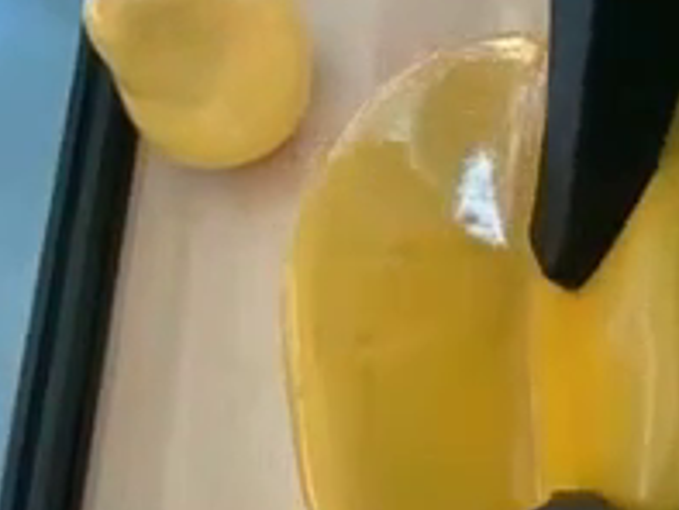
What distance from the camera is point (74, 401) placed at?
432mm

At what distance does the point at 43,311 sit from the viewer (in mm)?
446

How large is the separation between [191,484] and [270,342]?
0.06 metres

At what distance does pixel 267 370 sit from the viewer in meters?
0.41

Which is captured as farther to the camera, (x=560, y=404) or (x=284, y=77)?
(x=284, y=77)

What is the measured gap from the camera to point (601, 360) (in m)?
0.11

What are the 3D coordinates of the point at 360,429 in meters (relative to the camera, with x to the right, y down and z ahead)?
(0.003, 0.020, 0.128)

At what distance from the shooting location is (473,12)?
0.44 meters

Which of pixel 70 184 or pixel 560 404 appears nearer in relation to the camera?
pixel 560 404

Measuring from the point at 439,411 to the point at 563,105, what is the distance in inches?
1.47

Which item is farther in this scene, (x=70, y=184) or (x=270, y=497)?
(x=70, y=184)

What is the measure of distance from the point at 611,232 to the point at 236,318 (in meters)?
0.32

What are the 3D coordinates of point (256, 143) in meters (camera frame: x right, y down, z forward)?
(-0.028, -0.041, 0.435)

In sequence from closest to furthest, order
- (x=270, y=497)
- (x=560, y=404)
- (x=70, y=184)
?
(x=560, y=404)
(x=270, y=497)
(x=70, y=184)

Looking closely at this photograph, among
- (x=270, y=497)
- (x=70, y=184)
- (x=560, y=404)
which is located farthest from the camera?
(x=70, y=184)

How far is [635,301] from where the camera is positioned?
0.11 m

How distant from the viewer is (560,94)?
11.7cm

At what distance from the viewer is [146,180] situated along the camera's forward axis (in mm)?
474

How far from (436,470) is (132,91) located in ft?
1.07

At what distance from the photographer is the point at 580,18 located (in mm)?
110

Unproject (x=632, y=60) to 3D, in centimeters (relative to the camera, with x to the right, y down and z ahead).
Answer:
(2.9, -2.0, 11.1)
